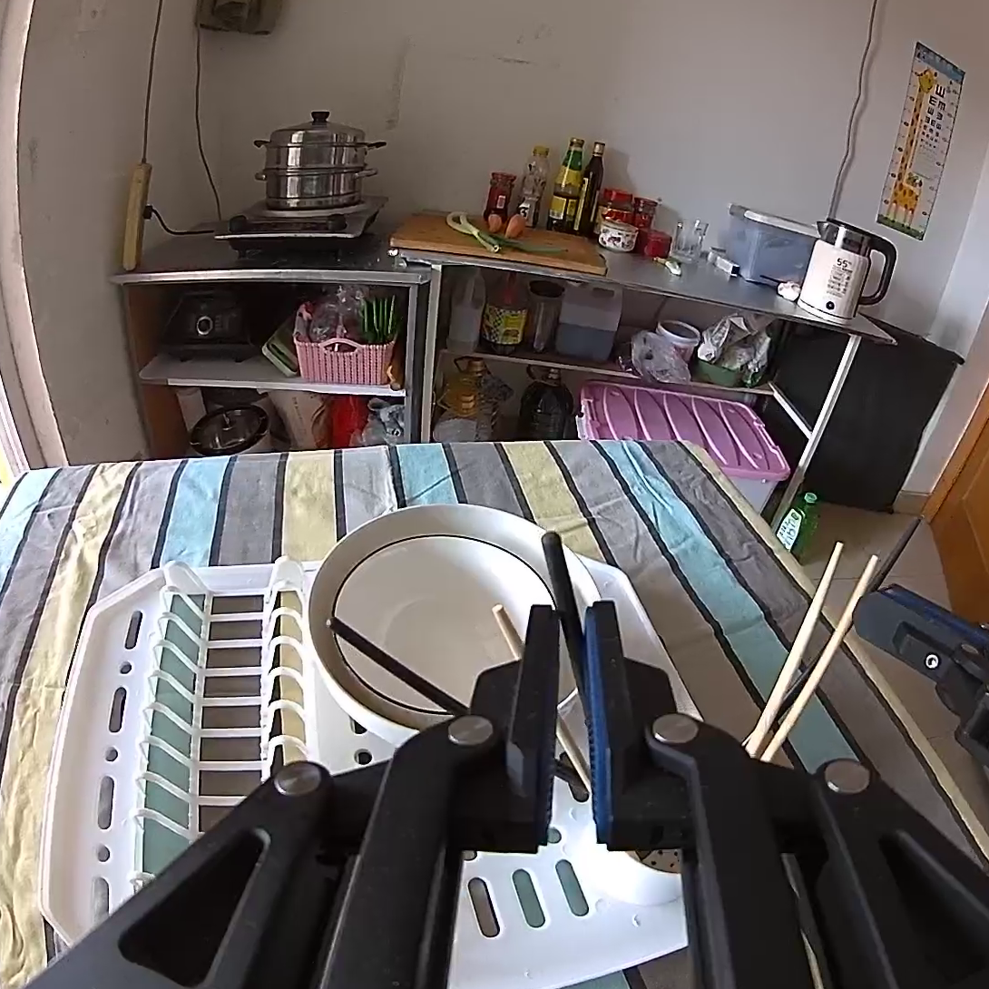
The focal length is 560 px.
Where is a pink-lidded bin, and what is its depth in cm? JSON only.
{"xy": [729, 430], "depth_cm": 148.0}
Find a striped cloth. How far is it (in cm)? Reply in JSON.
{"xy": [724, 594], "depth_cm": 42.5}
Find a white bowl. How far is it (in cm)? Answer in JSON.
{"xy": [417, 578], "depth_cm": 30.0}
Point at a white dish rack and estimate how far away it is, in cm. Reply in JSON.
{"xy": [195, 684], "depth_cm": 26.2}
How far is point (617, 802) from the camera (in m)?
0.069
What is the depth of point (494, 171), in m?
1.301
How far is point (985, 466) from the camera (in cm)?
155.3
